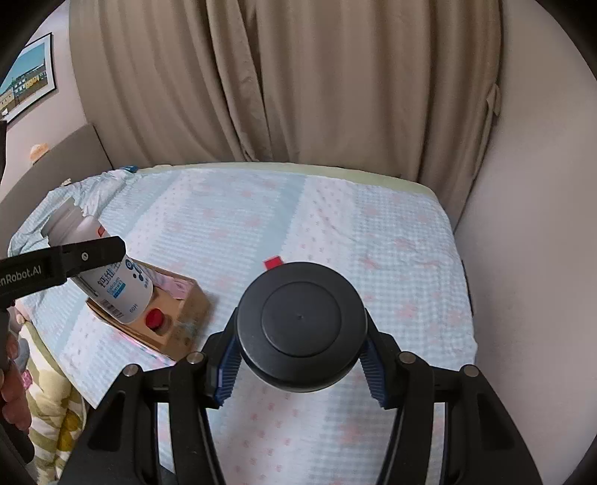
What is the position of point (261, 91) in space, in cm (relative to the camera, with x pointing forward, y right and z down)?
(73.2, -14.8, -64.9)

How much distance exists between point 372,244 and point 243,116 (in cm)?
72.3

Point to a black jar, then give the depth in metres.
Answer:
[301, 325], 0.080 metres

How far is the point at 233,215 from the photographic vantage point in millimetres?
676

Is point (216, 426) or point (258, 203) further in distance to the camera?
point (258, 203)

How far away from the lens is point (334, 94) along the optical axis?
0.626m

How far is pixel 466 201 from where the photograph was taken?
2.304 feet

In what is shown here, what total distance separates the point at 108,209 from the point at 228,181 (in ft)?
2.099

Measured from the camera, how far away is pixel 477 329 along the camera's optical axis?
532 mm

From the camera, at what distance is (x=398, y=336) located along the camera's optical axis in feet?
1.355

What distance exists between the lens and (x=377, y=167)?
2.627 ft

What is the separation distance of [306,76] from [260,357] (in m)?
0.828

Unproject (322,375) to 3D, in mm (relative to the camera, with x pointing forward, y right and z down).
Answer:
(76, 9, 44)

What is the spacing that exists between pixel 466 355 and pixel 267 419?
1.382 feet

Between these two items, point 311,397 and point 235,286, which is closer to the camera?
point 311,397

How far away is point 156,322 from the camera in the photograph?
41.4cm

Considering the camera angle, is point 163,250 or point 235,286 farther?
point 163,250

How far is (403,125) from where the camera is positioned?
0.658 meters
